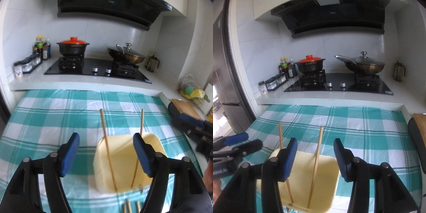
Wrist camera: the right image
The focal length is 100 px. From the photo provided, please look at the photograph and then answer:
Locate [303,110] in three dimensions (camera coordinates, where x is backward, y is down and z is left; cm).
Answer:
(-56.6, 2.2, 9.1)

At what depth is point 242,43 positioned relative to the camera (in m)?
0.480

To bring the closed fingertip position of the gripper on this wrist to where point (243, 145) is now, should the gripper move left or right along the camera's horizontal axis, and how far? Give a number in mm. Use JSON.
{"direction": "left", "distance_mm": 101}

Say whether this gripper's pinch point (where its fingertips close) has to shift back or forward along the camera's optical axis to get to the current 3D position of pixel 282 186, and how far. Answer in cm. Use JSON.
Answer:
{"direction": "forward", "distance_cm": 9.1}

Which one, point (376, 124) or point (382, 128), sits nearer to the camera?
point (382, 128)

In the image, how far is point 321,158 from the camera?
0.633 ft

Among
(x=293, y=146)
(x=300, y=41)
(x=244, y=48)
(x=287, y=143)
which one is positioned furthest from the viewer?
(x=300, y=41)

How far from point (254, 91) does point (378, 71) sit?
94.5cm

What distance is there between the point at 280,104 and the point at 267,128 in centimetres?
22.4

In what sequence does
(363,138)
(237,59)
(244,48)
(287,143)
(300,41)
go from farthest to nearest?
(300,41), (244,48), (237,59), (287,143), (363,138)

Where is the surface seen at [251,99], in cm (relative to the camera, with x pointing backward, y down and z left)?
(-66.5, -6.4, 53.9)

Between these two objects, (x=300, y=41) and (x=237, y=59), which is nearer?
(x=237, y=59)

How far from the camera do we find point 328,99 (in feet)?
1.786

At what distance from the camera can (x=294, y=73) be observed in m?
1.055

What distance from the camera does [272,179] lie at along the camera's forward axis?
0.048 meters

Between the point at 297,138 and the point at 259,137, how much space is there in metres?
0.212

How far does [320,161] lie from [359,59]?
658 mm

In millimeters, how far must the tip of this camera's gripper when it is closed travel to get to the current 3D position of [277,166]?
67

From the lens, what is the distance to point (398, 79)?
712 millimetres

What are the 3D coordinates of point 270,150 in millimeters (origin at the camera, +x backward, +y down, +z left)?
(-349, 180, 203)

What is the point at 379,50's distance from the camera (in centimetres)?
74.1

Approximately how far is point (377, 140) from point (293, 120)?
1.319 ft

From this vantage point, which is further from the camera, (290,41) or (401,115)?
(290,41)

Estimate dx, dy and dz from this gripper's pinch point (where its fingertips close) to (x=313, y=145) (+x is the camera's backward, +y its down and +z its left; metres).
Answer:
(-0.234, 0.101, 0.019)

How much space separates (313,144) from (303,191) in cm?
18.2

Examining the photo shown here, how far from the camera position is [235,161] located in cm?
7.6

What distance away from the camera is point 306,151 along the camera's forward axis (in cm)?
33.8
